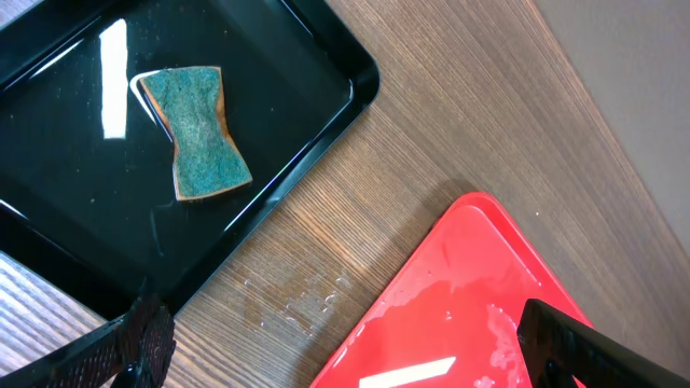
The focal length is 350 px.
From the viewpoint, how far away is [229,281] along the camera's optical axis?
0.944ft

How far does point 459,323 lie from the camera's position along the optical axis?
0.380 m

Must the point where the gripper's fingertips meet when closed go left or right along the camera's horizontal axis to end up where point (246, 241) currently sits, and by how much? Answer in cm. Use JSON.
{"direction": "left", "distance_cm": 8.2}

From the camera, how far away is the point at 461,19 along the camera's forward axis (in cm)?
37.3

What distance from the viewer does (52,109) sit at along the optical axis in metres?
0.237

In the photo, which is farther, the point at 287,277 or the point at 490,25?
the point at 490,25

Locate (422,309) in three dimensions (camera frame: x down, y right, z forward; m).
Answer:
(0.118, 0.079, 0.360)

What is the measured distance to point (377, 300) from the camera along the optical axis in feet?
1.110

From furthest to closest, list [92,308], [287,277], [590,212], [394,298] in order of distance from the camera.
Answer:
[590,212], [394,298], [287,277], [92,308]

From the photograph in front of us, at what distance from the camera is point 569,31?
417 millimetres

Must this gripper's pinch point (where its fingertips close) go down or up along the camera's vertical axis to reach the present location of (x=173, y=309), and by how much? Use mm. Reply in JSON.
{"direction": "down", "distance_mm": 52}

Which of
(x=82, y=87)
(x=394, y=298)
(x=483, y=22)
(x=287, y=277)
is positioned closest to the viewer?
(x=82, y=87)

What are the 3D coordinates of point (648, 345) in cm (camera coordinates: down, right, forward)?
(22.9, 46.2, 52.8)

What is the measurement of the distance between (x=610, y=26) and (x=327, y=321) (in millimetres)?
464

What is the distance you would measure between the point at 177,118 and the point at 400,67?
213 mm

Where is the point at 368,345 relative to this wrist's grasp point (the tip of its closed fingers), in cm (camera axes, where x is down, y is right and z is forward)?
(11.2, 2.3, 24.2)

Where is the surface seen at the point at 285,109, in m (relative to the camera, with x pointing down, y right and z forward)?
(-0.073, -0.051, 0.298)

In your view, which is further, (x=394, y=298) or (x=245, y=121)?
(x=394, y=298)

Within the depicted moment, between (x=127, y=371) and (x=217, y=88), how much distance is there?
0.681ft

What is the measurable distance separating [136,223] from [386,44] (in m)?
0.269

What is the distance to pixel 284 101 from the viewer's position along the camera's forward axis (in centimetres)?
29.7

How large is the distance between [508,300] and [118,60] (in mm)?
447

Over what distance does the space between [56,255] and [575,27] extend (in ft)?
1.827

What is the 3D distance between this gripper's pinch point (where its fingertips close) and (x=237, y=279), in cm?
21.7

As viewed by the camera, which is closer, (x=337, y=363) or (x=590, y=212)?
(x=337, y=363)

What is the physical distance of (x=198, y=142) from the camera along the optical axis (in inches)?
9.56

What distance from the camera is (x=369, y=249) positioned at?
1.105 ft
